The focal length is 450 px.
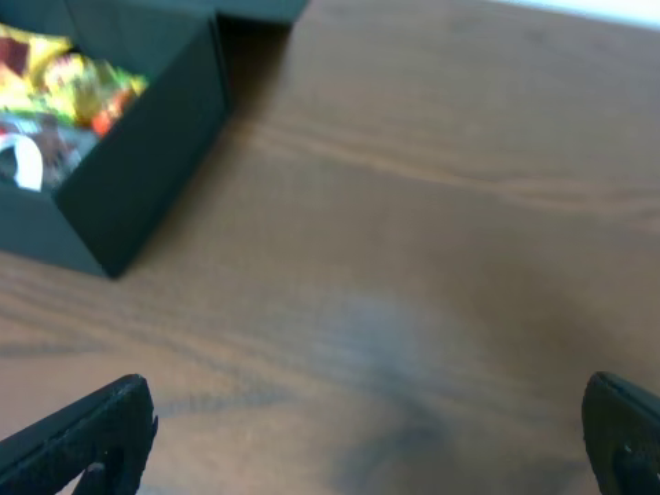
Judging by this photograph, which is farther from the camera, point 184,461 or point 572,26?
point 572,26

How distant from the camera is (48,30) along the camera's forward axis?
1.197 feet

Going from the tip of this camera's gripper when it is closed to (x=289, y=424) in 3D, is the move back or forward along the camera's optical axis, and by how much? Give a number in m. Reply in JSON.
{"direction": "forward", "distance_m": 0.136}

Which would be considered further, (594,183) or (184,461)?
(594,183)

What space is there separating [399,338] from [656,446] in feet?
0.631

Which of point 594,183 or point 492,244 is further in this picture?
point 594,183

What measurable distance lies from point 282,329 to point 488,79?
32.5 centimetres

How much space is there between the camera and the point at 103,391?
8.5 centimetres

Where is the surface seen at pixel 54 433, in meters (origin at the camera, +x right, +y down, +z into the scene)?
(-0.042, 0.028, 0.070)

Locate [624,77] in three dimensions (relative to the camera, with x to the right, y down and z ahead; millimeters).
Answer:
(307, -177, 439)

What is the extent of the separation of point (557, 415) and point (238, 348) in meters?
0.179

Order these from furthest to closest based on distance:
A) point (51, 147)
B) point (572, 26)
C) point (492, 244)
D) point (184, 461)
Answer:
point (572, 26) → point (492, 244) → point (51, 147) → point (184, 461)

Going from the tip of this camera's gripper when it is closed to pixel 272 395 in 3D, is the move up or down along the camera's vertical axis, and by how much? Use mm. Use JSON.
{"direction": "down", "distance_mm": 44}

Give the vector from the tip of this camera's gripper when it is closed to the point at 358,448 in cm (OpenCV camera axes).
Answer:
(0.8, 6.7, 12.9)

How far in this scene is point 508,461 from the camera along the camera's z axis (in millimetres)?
220

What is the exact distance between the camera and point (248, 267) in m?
0.288

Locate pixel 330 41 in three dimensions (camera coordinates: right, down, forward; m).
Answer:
(0.001, -0.210, 0.455)

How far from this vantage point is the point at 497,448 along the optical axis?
8.80 inches

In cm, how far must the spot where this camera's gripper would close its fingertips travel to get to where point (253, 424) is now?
15.4

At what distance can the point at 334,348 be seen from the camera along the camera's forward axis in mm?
256

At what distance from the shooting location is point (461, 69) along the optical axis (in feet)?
1.425

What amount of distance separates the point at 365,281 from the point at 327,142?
134 millimetres

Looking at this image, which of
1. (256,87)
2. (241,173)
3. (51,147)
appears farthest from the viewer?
(256,87)

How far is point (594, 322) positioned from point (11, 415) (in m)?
0.328

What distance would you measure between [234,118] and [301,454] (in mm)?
268

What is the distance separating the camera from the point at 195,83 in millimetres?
315

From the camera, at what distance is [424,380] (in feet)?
0.804
